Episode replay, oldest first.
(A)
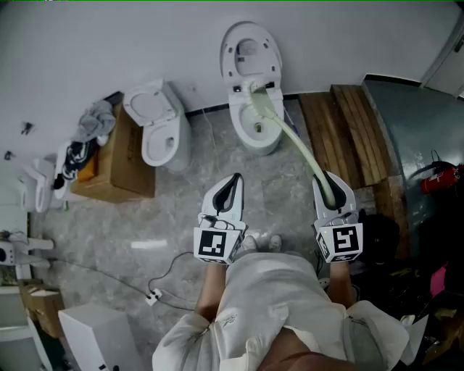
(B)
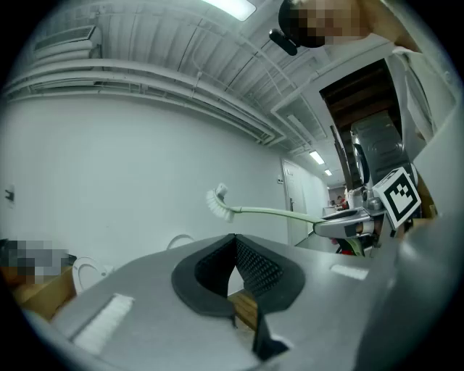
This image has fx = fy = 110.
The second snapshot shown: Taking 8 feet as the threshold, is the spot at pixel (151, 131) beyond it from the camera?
no

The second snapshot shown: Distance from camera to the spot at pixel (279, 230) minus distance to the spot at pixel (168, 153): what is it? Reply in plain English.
The front-to-back separation from the spot at pixel (168, 153) back to the spot at pixel (279, 230) is 2.7 feet.

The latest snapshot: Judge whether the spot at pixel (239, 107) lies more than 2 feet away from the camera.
yes

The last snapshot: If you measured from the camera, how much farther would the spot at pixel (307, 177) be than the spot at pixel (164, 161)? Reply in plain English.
The offset in depth of the spot at pixel (307, 177) relative to the spot at pixel (164, 161) is 8.3 feet.

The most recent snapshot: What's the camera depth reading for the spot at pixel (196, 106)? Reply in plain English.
The camera is separated from the spot at pixel (196, 106) by 4.1 feet.

